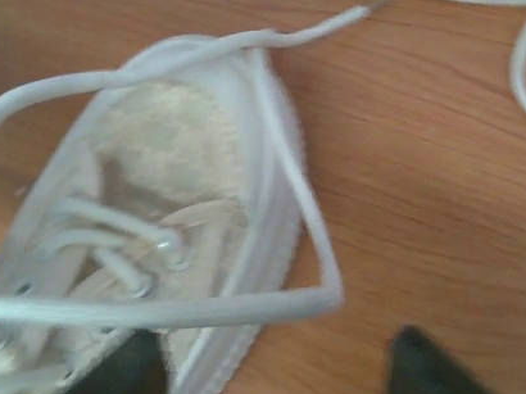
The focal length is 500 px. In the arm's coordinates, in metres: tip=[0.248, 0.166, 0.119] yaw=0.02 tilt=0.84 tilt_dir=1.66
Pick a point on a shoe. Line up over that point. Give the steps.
Shoe: at (158, 220)
Going straight down, the gripper lands at: (299, 365)
Offset right in the picture ≈ -0.047 m
Offset up in the picture ≈ 0.046 m
Picture right, in the arm's axes = (cos(yaw), sin(yaw)) = (cos(0.02), sin(0.02)) = (1.000, 0.020)
Picture up, in the arm's axes = (-sin(yaw), cos(yaw)) = (-0.020, 1.000)
Move = offset right × picture right + offset up × picture up = -0.047 × (1.000, 0.020) + 0.046 × (-0.020, 1.000) = (-0.048, 0.045) m
New position = tip + move = (0.248, 0.166) + (-0.048, 0.045) = (0.200, 0.211) m
Distance to move = √((-0.048)² + 0.045²) = 0.066 m
Already lined up (within 0.02 m)? 0.066 ≥ 0.02, so no
